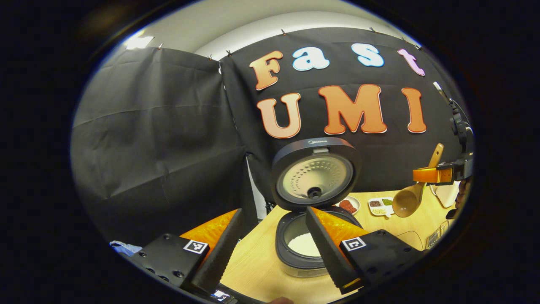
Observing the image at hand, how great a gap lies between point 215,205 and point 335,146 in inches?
32.61

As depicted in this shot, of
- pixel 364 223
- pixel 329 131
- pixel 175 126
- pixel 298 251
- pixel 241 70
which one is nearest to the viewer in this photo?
pixel 298 251

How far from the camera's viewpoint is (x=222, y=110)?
0.946 m

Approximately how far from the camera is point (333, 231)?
86 mm

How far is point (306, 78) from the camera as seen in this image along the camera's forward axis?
0.667 m

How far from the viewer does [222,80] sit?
38.30 inches

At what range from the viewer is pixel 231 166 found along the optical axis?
965 millimetres

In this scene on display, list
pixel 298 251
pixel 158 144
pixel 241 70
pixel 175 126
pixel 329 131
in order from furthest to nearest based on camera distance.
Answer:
pixel 241 70 → pixel 329 131 → pixel 175 126 → pixel 158 144 → pixel 298 251

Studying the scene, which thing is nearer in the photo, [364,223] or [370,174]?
[364,223]

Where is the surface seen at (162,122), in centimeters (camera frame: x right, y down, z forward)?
(-53.0, -17.9, 48.4)

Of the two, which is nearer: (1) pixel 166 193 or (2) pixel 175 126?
(1) pixel 166 193

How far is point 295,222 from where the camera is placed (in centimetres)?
35.4

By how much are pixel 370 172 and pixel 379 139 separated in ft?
0.726

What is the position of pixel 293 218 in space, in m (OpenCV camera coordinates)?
(0.068, 0.216, 0.364)

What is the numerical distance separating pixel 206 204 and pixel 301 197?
2.033ft

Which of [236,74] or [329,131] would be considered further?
[236,74]

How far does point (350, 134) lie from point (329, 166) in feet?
1.535

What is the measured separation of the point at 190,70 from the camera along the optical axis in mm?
641

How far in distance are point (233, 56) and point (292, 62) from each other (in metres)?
0.614

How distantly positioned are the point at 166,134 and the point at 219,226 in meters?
0.649

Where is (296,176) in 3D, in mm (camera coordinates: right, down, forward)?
(64, 61, 329)

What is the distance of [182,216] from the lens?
53.4 cm

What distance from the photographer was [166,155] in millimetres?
508
